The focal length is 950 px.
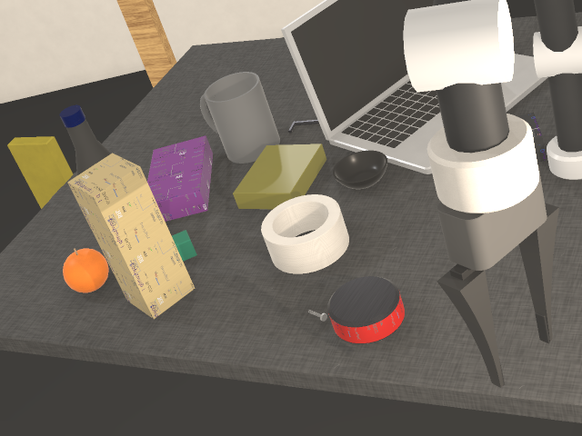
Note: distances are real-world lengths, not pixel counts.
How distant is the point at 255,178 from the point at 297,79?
34.7cm

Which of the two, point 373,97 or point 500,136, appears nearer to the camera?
point 500,136

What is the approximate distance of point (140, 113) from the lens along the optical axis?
1.744 metres

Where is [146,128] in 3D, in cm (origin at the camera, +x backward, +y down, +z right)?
(-168.7, -16.0, -25.7)

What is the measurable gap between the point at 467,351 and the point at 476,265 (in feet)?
1.219

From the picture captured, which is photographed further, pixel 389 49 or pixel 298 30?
pixel 389 49

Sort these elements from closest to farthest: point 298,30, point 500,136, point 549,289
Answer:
point 500,136 < point 549,289 < point 298,30

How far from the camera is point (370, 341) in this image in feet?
3.517

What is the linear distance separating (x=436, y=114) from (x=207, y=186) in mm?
359

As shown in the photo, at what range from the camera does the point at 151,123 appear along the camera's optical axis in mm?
1700

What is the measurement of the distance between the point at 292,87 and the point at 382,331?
68.9 centimetres

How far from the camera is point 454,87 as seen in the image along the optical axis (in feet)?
2.037

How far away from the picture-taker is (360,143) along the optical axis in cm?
141.3

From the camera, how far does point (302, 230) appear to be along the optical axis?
1.289 m

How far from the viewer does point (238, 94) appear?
1.512 metres

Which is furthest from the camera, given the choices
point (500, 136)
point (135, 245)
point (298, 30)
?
point (298, 30)

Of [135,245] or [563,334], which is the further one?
[135,245]

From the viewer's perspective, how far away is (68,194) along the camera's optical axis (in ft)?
5.157

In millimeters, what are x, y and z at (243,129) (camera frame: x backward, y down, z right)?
(-1451, -136, -73)

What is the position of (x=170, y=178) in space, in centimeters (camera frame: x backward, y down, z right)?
(-144.1, -6.0, -18.3)

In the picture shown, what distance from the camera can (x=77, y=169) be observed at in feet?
4.266

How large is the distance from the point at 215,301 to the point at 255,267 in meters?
0.074

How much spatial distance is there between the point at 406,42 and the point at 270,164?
800 mm
